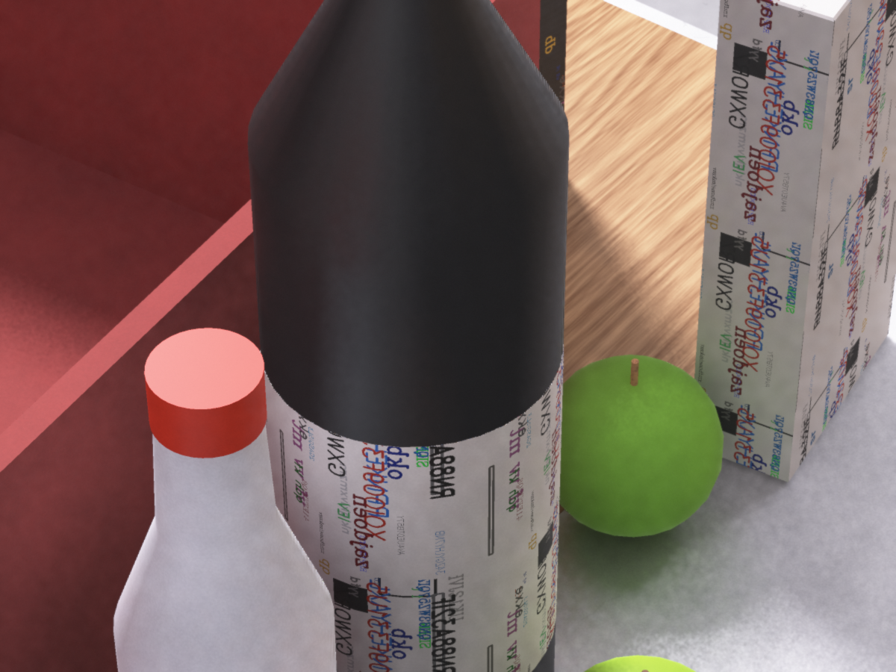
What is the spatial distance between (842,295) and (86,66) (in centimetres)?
30.5

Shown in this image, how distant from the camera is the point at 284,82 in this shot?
2.692ft

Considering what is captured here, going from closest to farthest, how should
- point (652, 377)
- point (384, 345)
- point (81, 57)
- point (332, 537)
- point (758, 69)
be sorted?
point (384, 345), point (332, 537), point (758, 69), point (652, 377), point (81, 57)

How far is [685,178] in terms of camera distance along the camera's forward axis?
3.898 ft

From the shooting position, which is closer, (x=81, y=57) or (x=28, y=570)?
(x=28, y=570)

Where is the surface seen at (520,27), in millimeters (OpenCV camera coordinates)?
(24, -102, 1012)

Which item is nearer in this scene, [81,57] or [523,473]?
[523,473]

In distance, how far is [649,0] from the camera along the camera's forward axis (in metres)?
2.88

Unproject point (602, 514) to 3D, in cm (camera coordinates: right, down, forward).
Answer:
(5.2, 5.9, 101.8)

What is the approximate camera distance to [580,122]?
1215 millimetres

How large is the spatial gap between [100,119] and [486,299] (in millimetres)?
378

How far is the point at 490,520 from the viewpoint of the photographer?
2.904ft

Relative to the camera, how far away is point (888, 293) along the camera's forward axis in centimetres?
110.1

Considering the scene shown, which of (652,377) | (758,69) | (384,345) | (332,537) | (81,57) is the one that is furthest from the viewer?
(81,57)

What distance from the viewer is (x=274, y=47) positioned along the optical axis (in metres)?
1.09

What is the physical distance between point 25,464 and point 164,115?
330 mm

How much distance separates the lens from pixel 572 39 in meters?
1.25

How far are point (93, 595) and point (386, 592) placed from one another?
0.09 metres

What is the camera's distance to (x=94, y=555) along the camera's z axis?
35.10 inches

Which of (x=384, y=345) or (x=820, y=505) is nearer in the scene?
(x=384, y=345)

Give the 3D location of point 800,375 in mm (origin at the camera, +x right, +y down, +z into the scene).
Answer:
(119, 13, 1032)

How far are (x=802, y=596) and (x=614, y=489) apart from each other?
0.07 m

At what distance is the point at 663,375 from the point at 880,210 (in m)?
0.10
